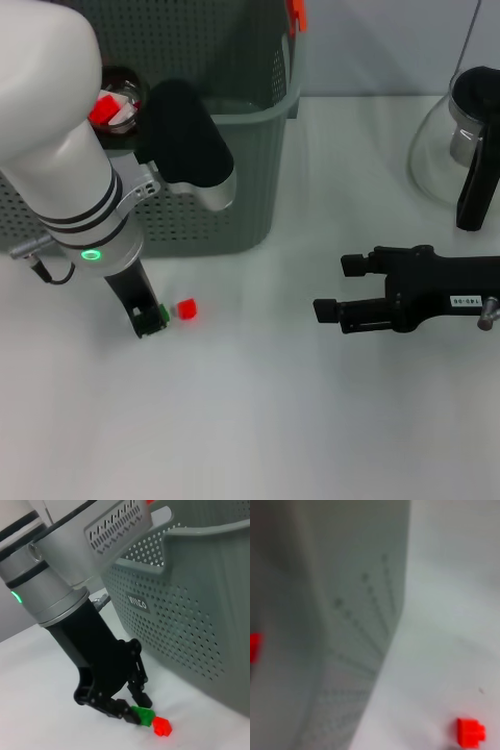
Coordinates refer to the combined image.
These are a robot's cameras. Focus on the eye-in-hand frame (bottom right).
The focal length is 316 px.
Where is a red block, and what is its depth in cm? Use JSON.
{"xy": [470, 732], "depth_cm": 17.6}
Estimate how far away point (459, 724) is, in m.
0.18
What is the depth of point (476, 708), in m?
0.19
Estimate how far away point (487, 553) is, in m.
0.21
